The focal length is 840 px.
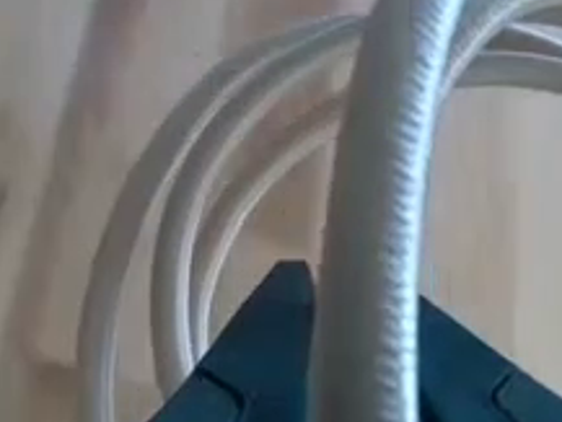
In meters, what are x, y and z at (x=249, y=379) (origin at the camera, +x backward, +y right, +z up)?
(-0.073, -0.003, -0.014)

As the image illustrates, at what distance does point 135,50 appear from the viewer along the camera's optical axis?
10.20 inches

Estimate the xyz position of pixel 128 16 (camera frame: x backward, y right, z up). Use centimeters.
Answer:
(-26.0, -4.8, 6.2)

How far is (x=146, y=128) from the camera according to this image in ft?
0.84

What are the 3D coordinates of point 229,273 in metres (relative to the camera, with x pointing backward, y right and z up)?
(-0.260, -0.016, -0.019)

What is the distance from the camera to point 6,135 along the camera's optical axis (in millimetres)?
233

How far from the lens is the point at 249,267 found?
0.26m

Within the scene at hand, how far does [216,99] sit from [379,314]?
0.294 feet

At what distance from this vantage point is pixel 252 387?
7.2 centimetres

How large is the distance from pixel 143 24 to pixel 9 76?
4.8cm

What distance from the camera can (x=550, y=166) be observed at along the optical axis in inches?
13.52

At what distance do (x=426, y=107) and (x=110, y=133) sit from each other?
186 millimetres

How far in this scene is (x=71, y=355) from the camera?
0.756 ft

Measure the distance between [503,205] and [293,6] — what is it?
4.41 inches

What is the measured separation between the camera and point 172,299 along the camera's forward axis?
5.64 inches

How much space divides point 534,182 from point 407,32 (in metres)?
0.28

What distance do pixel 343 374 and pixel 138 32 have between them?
0.697 ft

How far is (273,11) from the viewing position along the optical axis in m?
0.29
